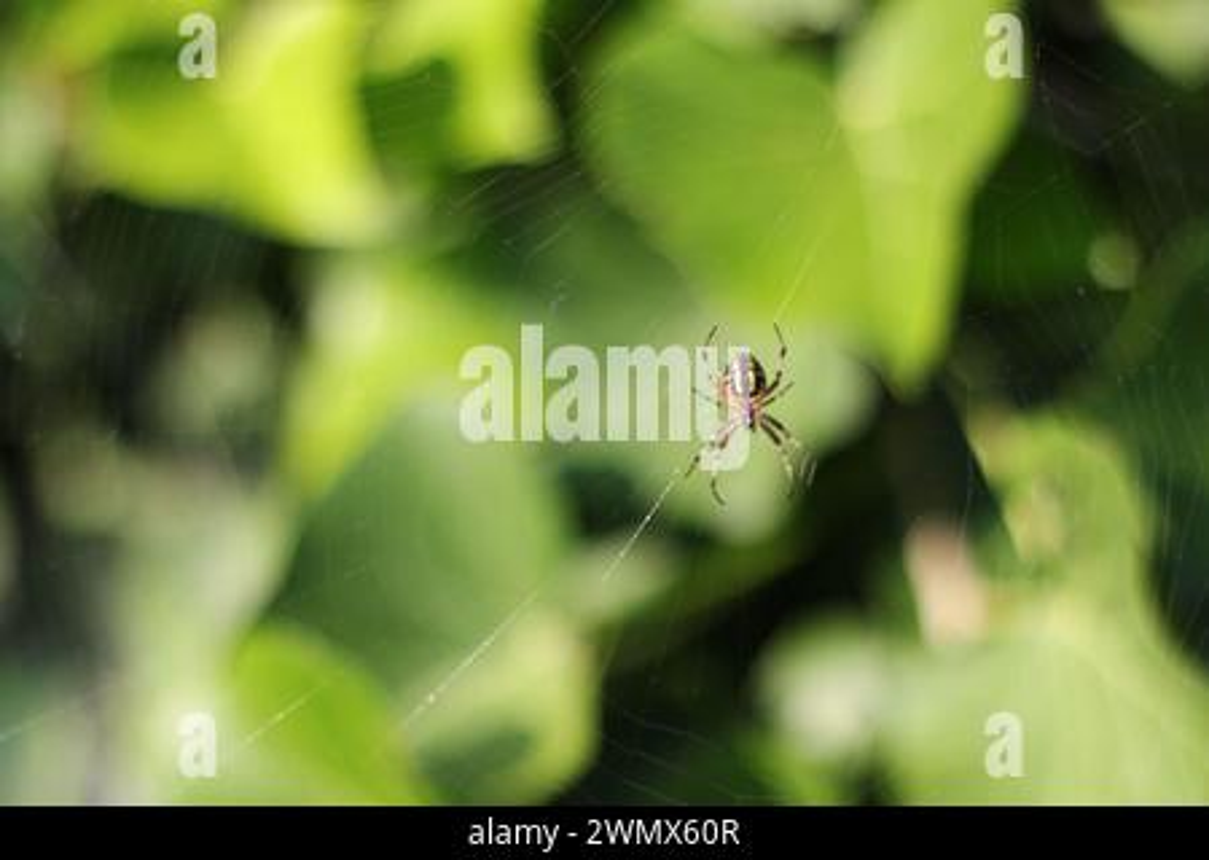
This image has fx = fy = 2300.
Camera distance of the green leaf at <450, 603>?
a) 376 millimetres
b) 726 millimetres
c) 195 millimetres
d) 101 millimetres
a
